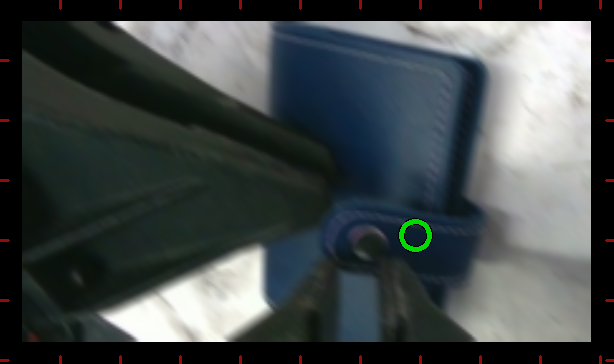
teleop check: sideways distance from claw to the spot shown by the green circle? Right: 1.5 cm
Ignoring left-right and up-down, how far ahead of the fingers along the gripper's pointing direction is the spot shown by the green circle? 0.7 cm
